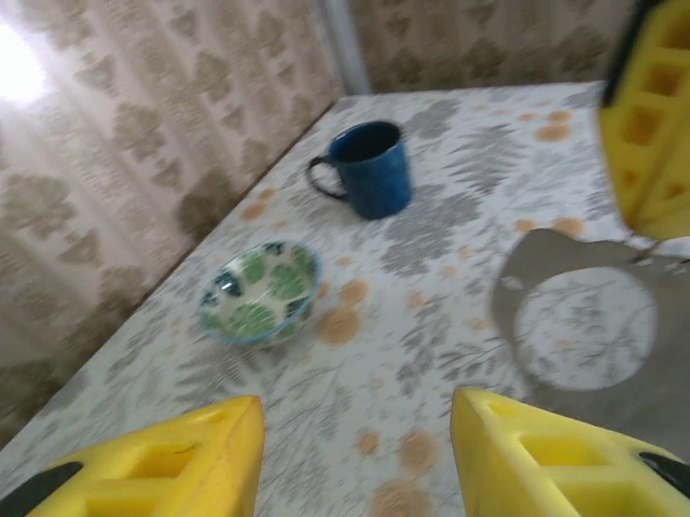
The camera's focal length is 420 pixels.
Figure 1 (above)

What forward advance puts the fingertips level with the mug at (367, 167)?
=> About 37.4 centimetres, forward only.
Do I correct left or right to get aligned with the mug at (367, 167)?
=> It's right for the mug at (367, 167).
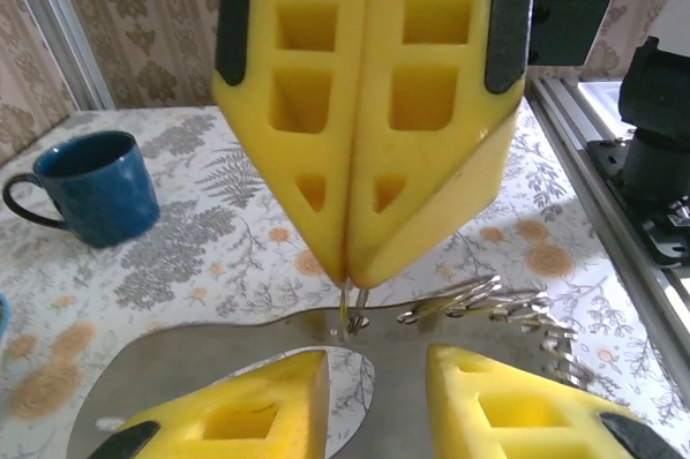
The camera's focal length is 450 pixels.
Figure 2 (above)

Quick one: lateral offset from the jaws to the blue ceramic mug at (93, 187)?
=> That's 24.5 centimetres to the left.
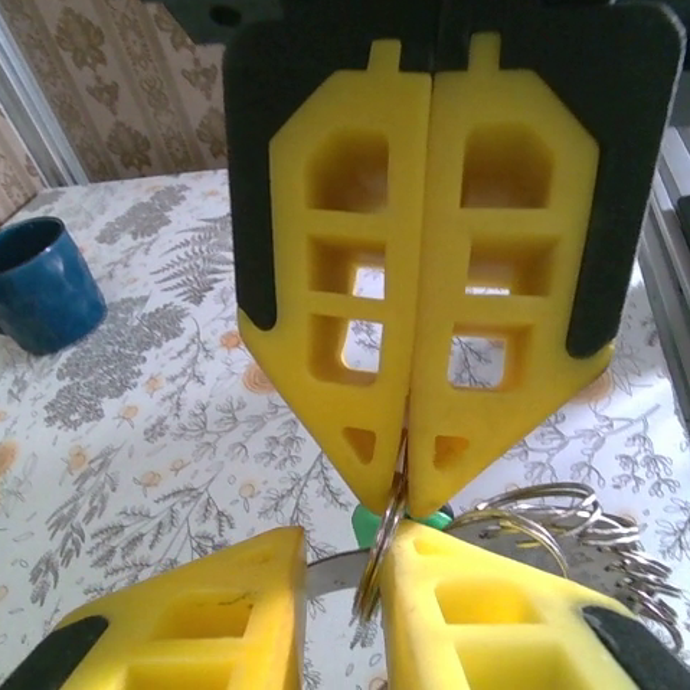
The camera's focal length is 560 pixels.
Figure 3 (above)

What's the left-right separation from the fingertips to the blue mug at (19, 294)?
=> 24.3 centimetres to the left, approximately.
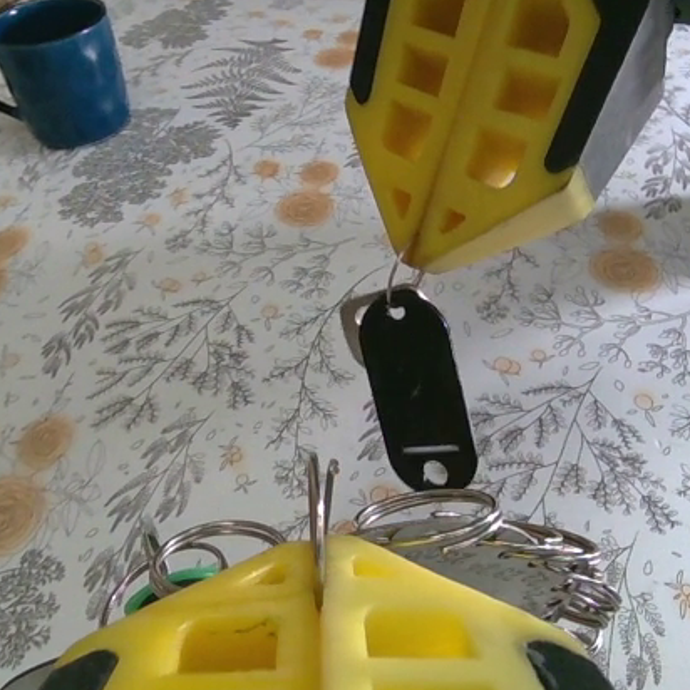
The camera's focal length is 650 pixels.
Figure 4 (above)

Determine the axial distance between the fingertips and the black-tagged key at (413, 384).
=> 5.8 centimetres from the fingertips.
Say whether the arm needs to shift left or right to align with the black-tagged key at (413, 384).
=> Easy: right.
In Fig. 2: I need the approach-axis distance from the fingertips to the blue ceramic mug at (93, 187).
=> 29.1 centimetres from the fingertips.
